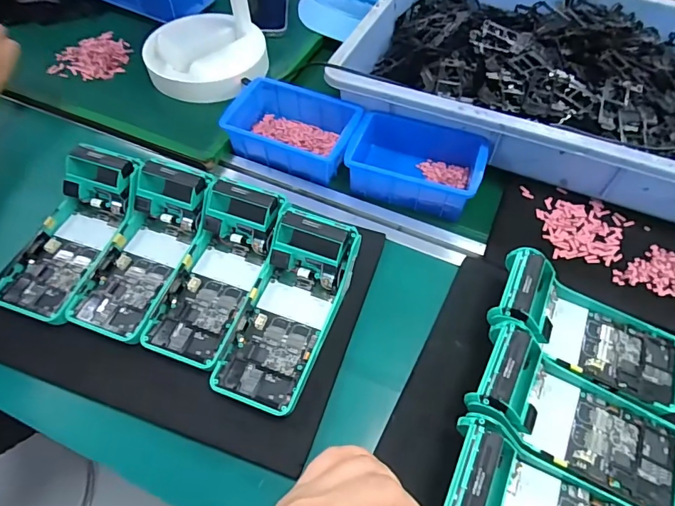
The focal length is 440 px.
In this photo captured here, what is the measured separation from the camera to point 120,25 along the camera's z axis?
671mm

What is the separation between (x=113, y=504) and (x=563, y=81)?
115.2 cm

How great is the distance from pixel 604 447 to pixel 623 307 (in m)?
0.141

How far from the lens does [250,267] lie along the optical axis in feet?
1.382

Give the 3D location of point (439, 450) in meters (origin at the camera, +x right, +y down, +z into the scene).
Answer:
(0.082, 0.158, 0.344)

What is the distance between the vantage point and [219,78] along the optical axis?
0.554 meters

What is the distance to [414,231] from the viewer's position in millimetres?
484

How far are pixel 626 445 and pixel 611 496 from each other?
47 mm

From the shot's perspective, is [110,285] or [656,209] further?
[656,209]

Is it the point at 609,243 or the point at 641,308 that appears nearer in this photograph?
the point at 641,308

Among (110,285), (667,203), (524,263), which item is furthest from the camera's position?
(667,203)

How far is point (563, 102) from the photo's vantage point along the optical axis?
1.634 feet

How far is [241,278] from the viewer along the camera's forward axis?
1.365ft

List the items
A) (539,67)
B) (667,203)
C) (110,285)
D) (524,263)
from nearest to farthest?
(524,263) < (110,285) < (667,203) < (539,67)

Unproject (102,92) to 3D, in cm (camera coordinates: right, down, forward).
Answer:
(-29.7, -20.3, 56.7)

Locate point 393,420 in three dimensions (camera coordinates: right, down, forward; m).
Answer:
(0.047, 0.140, 0.362)

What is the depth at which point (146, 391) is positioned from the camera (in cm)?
36.9

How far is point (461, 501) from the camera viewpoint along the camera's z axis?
0.269 m

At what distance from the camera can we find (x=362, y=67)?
57.8cm

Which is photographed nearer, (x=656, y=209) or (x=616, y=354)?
(x=616, y=354)

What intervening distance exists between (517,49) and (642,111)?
6.33 inches

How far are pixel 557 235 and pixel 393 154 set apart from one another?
0.692 feet

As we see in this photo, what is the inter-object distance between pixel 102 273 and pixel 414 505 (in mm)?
341
